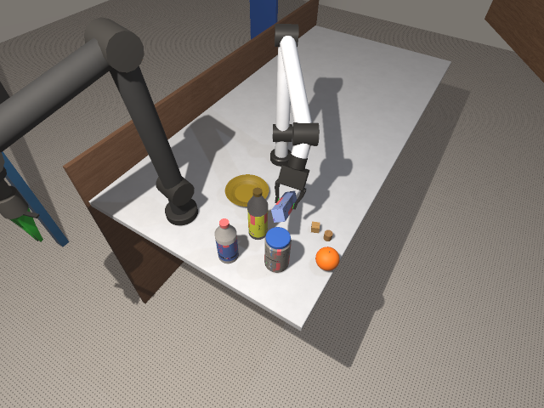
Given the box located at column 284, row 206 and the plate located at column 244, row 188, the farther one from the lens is the plate.
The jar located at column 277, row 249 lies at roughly 1.05 m from the camera.
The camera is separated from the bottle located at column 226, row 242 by 1.08 m.
